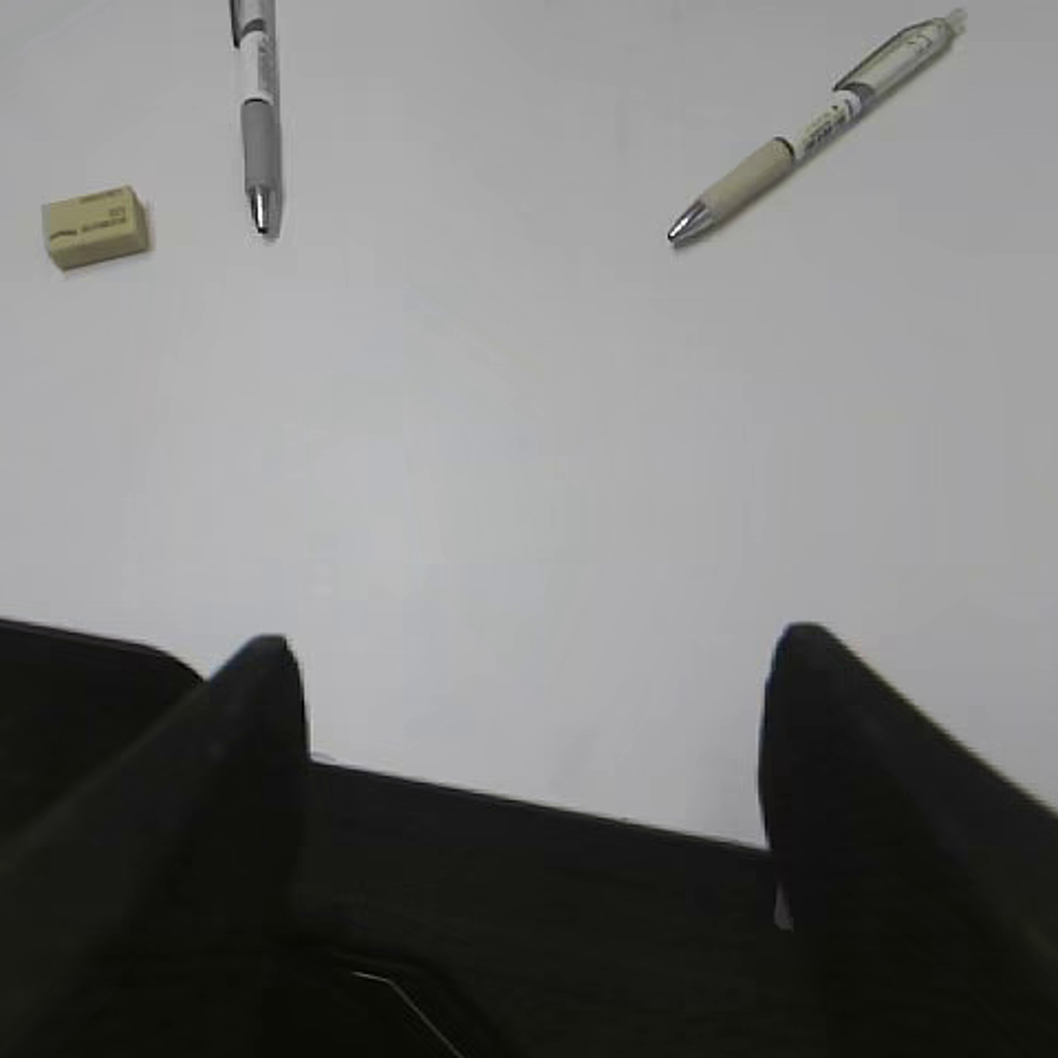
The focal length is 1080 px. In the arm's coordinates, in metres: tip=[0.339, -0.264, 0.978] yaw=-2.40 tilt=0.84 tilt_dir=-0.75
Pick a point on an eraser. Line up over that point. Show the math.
Eraser: at (100, 225)
Where the gripper would land: (610, 925)
Gap right in the picture ≈ -0.162 m
Gap up in the picture ≈ 0.211 m
Picture right, in the arm's axes = (cos(yaw), sin(yaw)) = (cos(-2.40), sin(-2.40)) = (-0.737, -0.675)
Picture up, in the arm's axes = (-sin(yaw), cos(yaw)) = (0.675, -0.737)
Move = gap right * picture right + gap up * picture up = -0.162 * (-0.737, -0.675) + 0.211 * (0.675, -0.737) = (0.262, -0.046) m
Target = tip + move = (0.339, -0.264) + (0.262, -0.046) = (0.601, -0.310) m
Distance to move = sqrt(0.262^2 + (-0.046)^2) = 0.266 m
Lined up already (within 0.02 m)? 0.266 >= 0.02, so no
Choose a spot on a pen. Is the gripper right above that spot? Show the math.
Pen: at (929, 38)
Where the gripper would land: (610, 925)
Gap right in the picture ≈ 0.133 m
Gap up in the picture ≈ 0.281 m
Picture right, in the arm's axes = (cos(yaw), sin(yaw)) = (cos(-2.40), sin(-2.40)) = (-0.737, -0.675)
Picture up, in the arm's axes = (-sin(yaw), cos(yaw)) = (0.675, -0.737)
Move = gap right * picture right + gap up * picture up = 0.133 * (-0.737, -0.675) + 0.281 * (0.675, -0.737) = (0.092, -0.297) m
Target = tip + move = (0.339, -0.264) + (0.092, -0.297) = (0.431, -0.561) m
Distance to move = sqrt(0.092^2 + (-0.297)^2) = 0.311 m
Lined up (within 0.02 m)? 0.311 >= 0.02, so no
